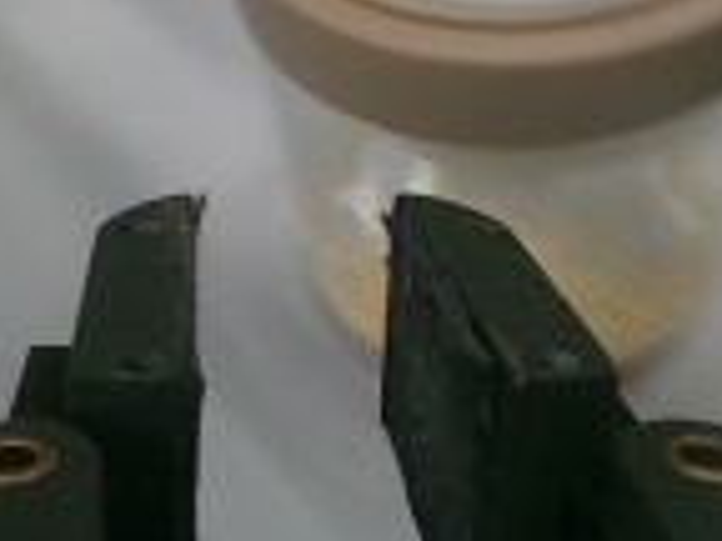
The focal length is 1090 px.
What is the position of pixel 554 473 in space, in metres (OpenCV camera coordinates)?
(0.013, 0.014, 0.079)

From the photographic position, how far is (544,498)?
7.9 cm

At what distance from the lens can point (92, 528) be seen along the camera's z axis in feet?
0.210

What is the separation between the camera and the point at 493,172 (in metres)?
0.147

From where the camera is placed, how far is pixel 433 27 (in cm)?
12.1

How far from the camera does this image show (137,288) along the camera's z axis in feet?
0.281

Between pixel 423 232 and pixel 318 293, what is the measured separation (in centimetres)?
11.5

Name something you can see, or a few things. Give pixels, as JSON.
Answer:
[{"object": "jar", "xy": [503, 197]}]

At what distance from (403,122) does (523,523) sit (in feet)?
0.212

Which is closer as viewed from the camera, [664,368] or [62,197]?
[664,368]

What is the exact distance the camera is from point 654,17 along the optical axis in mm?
118

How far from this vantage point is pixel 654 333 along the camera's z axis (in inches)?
7.77

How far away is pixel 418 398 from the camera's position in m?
0.095

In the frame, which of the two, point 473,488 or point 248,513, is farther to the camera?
point 248,513

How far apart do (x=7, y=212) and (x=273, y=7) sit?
120 mm

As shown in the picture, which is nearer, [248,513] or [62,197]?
[248,513]

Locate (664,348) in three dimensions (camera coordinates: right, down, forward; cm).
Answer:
(5.1, 1.3, 19.7)
